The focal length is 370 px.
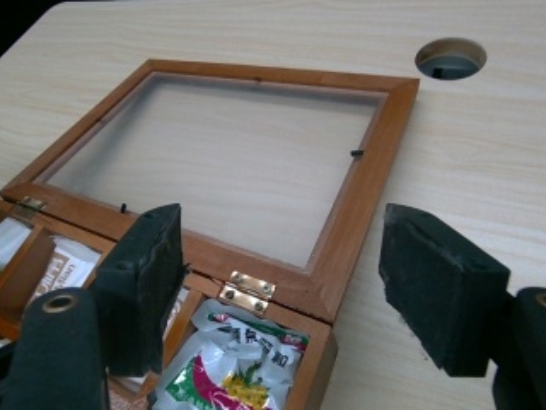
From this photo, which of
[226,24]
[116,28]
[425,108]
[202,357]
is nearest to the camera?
[202,357]

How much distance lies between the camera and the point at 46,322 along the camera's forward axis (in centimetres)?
5.9

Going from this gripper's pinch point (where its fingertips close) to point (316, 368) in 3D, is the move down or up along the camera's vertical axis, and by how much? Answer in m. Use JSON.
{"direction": "down", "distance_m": 0.060}

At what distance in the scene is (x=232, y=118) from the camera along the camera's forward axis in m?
0.316

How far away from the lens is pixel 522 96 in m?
0.264

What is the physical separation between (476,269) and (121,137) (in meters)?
0.329

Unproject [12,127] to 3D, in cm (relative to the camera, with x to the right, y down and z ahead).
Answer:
(-28.4, -8.5, 38.6)

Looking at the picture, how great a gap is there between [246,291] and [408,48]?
25.2 cm

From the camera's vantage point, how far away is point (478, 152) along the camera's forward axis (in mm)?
249

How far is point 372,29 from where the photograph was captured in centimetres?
33.6

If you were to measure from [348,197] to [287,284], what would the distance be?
6.3cm

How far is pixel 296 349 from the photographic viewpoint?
167 mm

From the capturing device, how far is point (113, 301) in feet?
0.223

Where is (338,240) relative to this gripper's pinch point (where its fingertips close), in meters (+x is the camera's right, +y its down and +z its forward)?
(0.031, 0.011, 0.078)

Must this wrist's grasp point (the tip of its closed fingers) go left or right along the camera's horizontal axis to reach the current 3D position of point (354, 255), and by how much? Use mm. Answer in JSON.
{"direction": "right", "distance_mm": 37}

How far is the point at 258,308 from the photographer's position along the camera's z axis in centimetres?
17.2

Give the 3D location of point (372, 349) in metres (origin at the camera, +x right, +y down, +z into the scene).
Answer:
(0.053, 0.077, 0.201)

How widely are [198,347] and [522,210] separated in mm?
198

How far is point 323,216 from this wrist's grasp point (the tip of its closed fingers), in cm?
13.9

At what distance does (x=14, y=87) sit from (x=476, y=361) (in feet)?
1.739

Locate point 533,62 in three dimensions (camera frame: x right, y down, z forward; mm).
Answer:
(187, -103, 278)

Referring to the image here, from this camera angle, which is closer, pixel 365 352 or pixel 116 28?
pixel 365 352

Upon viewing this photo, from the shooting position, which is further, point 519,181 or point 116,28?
point 116,28

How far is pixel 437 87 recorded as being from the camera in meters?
0.285

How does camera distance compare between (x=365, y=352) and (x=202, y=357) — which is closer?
(x=202, y=357)

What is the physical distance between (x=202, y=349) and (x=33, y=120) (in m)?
0.346

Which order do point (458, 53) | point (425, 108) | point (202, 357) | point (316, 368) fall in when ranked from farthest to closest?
point (458, 53) → point (425, 108) → point (202, 357) → point (316, 368)
